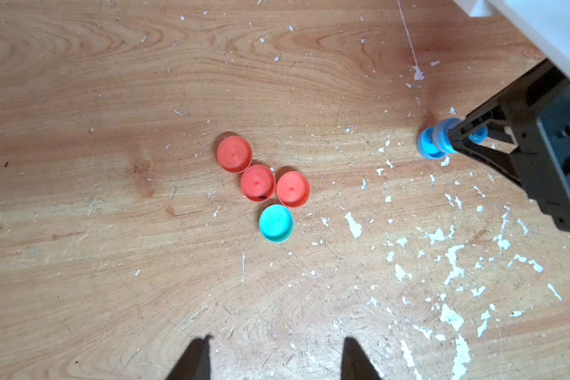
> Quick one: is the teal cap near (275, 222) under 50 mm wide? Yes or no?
Yes
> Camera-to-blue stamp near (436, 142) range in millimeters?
Around 265 mm
